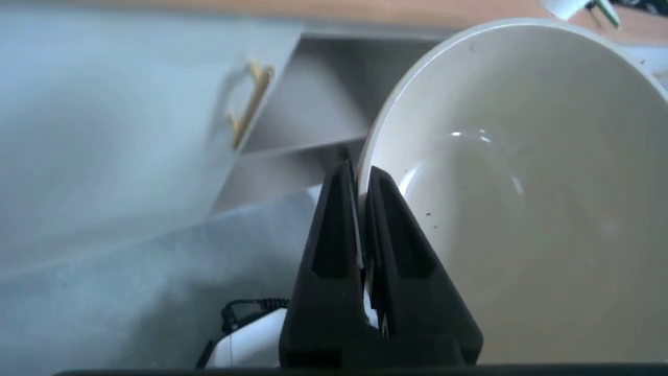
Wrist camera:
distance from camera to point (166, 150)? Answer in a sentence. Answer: Point (166, 150) sits 43 centimetres from the camera.
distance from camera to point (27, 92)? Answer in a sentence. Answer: Point (27, 92) sits 25 centimetres from the camera.
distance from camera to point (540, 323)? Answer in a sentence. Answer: Point (540, 323) sits 15 centimetres from the camera.
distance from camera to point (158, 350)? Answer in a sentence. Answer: Point (158, 350) sits 76 centimetres from the camera.
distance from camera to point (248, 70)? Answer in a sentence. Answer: Point (248, 70) sits 35 centimetres from the camera.
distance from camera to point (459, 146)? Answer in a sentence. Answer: Point (459, 146) sits 17 centimetres from the camera.
